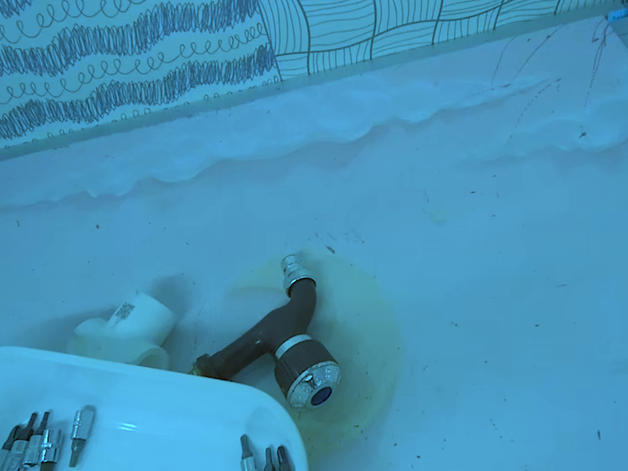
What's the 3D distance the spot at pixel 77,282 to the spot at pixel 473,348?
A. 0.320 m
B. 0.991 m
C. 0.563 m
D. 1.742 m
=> A
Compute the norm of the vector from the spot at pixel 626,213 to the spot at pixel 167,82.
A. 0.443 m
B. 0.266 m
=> A
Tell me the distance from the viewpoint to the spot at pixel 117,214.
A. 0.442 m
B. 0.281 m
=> A
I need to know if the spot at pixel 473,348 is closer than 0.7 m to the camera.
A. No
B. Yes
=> B
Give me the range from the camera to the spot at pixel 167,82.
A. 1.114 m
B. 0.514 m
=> B
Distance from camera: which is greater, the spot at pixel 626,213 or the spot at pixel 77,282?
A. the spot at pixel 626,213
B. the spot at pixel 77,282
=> B
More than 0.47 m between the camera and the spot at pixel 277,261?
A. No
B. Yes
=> A
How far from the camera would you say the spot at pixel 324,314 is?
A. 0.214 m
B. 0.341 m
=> B
